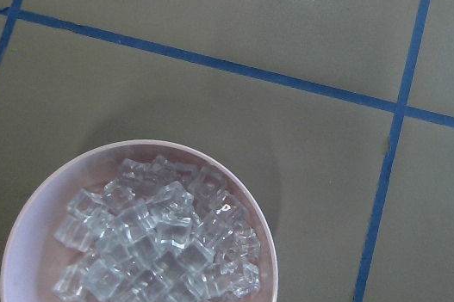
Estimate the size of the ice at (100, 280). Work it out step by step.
Real size ≈ 2.6 cm
Opposite edges: (87, 272), (114, 290)
Apparent size = sqrt((114 - 87)^2 + (290 - 272)^2) = 32 px
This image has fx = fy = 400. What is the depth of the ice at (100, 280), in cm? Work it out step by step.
Depth = focal length * real size / apparent size = 400 * 2.6 / 32 = 32.5 cm
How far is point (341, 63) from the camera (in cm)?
40.2
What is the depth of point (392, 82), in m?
0.400
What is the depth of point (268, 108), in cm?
39.7
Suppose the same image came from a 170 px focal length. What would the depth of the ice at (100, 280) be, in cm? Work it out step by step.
Depth = focal length * real size / apparent size = 170 * 2.6 / 32 = 13.8 cm
